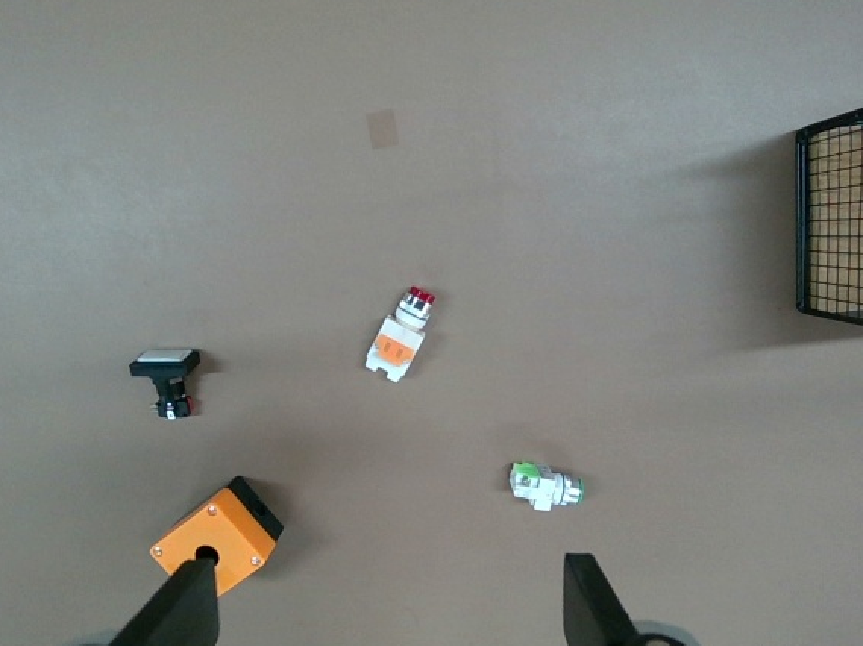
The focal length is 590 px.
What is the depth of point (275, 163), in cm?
50.7
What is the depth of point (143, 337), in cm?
53.9
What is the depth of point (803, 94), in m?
0.487
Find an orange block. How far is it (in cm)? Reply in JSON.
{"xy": [232, 529], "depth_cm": 50.3}
